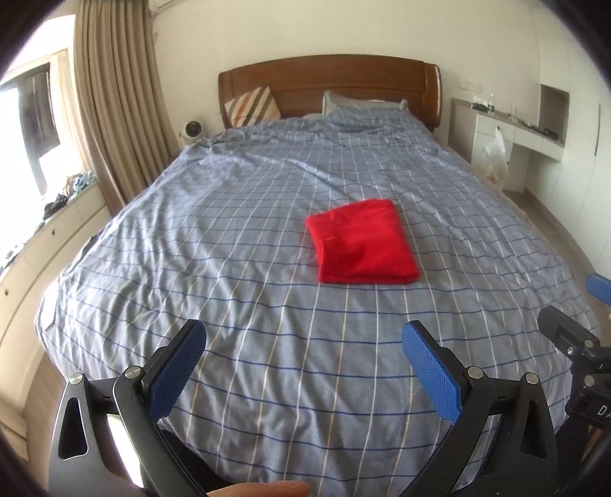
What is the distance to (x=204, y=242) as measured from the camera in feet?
1.654

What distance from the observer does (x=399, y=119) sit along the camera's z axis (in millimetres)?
1218

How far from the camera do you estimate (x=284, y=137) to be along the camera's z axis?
114.9 centimetres

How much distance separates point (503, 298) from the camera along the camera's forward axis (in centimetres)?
30.6

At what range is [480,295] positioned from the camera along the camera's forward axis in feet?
1.055

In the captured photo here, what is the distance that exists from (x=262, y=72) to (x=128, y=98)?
3.881ft

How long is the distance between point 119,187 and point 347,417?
2.063m

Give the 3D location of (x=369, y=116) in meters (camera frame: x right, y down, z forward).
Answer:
(0.421, -0.865, 1.256)

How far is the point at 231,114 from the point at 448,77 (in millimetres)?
1774

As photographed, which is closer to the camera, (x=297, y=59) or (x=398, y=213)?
(x=398, y=213)

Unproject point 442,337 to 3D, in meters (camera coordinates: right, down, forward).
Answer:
(0.199, 0.118, 0.277)

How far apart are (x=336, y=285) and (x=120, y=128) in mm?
2042

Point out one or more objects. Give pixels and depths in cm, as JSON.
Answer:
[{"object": "red garment", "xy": [363, 244], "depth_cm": 40.7}, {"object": "bed", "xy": [237, 267], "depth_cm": 43.2}, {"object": "headboard", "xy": [328, 84], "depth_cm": 138.5}]

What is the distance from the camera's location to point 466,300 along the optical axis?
12.57 inches

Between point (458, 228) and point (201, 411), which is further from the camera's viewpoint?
point (458, 228)

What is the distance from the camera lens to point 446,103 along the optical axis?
1.377 metres

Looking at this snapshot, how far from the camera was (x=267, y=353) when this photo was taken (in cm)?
29.8

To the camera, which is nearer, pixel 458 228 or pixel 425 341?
pixel 425 341
